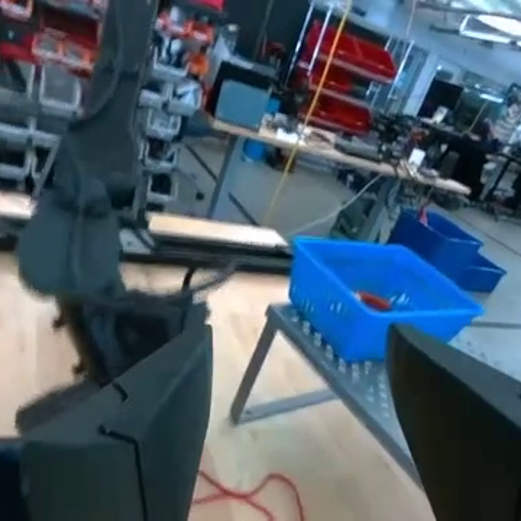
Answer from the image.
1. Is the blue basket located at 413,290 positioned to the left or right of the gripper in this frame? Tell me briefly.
Right!
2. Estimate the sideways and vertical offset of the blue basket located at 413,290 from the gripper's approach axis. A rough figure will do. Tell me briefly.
The gripper should go 6 inches right and 6 inches down.
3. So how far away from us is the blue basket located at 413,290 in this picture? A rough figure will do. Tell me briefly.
Maybe 19 inches.
